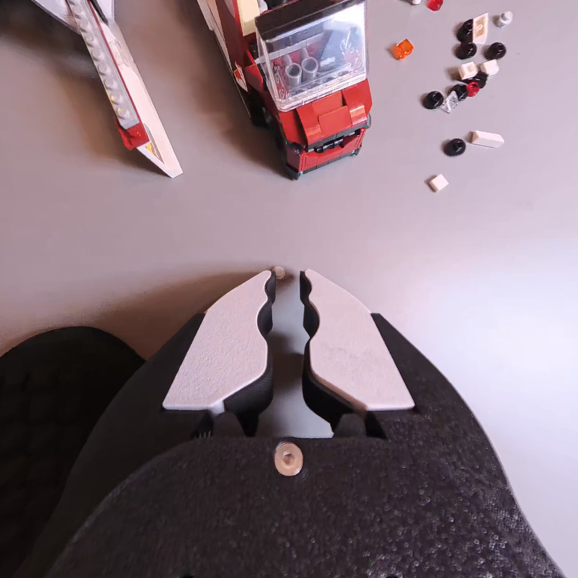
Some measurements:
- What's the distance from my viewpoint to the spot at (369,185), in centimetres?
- 15.6 cm
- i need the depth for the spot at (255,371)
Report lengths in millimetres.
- 72 mm
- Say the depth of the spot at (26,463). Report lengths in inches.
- 5.0 in
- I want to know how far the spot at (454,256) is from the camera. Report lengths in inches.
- 6.0 in
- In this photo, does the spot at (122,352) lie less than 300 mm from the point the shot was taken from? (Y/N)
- Y
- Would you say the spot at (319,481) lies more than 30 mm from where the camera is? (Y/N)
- Y
